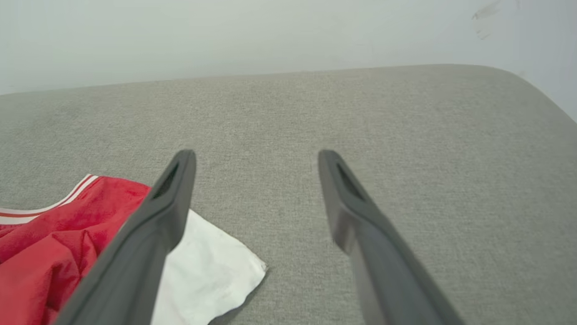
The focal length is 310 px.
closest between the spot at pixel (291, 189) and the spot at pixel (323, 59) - The spot at pixel (291, 189).
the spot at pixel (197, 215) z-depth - 27.3cm.
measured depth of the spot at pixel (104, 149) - 35.9cm.
